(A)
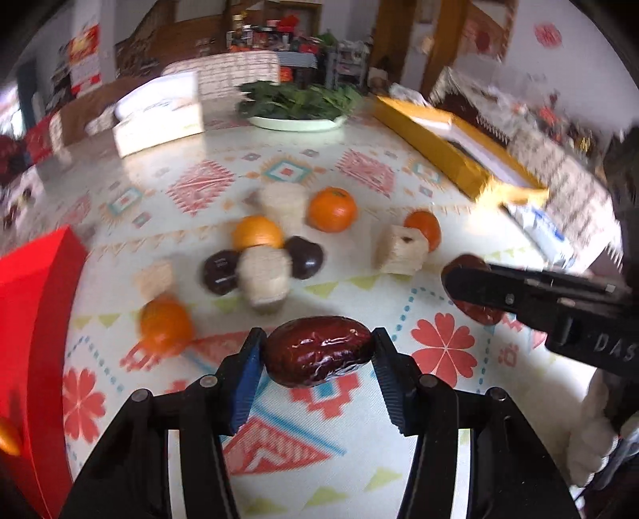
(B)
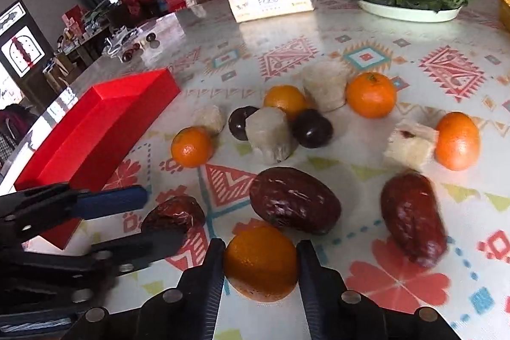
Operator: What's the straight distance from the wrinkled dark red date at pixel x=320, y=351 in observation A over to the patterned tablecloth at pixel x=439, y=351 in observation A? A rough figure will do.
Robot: I get 0.09 m.
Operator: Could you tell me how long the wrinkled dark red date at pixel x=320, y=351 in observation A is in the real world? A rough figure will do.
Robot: Maybe 0.05 m.
